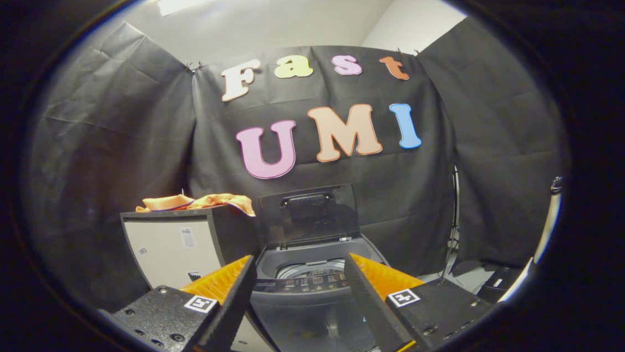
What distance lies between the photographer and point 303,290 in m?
0.308

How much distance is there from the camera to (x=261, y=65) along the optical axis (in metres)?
1.016

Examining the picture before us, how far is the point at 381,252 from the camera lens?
88.8 centimetres

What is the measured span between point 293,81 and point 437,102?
109.3cm

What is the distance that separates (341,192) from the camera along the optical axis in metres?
0.644

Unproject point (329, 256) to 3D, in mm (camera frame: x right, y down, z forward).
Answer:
(63, 329, 588)

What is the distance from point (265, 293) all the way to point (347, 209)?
1.436 feet

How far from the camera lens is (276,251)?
57.2 cm

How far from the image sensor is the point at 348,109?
963 mm

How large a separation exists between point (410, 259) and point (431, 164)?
0.682 meters

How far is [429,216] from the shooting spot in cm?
93.3

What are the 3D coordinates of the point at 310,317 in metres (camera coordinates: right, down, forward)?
(0.003, 0.364, 0.288)

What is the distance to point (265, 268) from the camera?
0.467 m

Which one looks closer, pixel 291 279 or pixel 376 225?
pixel 291 279

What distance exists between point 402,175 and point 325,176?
1.449 ft

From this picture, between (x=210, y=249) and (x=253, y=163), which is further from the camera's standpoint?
(x=253, y=163)

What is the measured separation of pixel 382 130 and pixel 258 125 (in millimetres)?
695

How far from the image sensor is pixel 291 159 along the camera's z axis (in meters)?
0.903

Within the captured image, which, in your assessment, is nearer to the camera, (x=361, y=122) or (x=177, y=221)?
(x=177, y=221)

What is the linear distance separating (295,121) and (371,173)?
51.0 centimetres

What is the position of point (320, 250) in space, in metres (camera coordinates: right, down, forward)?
(0.030, 0.301, 0.592)
